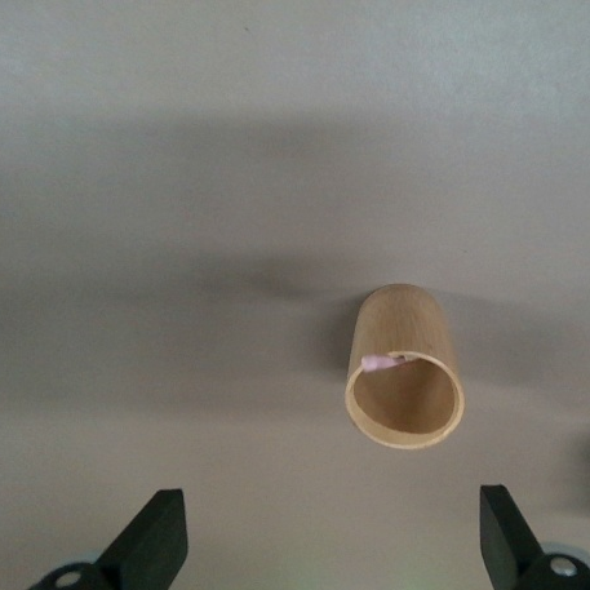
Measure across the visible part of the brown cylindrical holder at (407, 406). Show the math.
True size ≈ 7.4 cm
Opposite edges: (349, 366), (456, 366)
Size in the image = 456 - 349 = 107 px
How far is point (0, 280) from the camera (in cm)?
44.8
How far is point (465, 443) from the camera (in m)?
0.50
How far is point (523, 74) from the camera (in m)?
0.36
